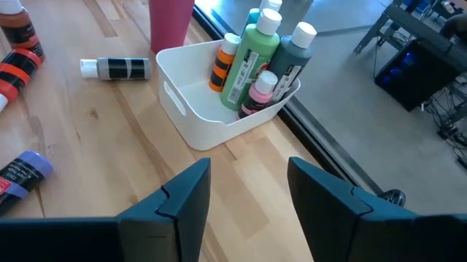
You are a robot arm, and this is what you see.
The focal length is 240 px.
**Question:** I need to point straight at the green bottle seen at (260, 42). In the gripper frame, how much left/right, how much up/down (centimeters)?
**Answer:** Go 2.5 centimeters to the right and 5.3 centimeters up.

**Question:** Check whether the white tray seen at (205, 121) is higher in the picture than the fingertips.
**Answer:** Yes.

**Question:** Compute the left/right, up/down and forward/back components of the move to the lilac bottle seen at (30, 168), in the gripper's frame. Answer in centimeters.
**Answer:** In the gripper's frame, the offset from the fingertips to the lilac bottle seen at (30, 168) is 21.5 centimeters to the left, 6.5 centimeters down and 11.2 centimeters forward.

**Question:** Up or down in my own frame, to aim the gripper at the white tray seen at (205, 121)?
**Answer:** To aim directly at the white tray seen at (205, 121), the end effector must shift, in its own frame, down.

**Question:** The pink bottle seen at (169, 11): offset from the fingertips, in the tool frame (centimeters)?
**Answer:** The fingertips will meet the pink bottle seen at (169, 11) after a gripper-frame move of 10.9 centimeters to the left, 9.8 centimeters up and 31.5 centimeters forward.

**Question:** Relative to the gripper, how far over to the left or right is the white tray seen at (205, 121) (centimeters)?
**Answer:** My estimate is 4.2 centimeters to the left.

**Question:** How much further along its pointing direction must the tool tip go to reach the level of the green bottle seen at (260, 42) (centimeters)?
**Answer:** About 23.0 centimeters, forward only.

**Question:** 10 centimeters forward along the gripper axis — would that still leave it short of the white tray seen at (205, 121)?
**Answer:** yes

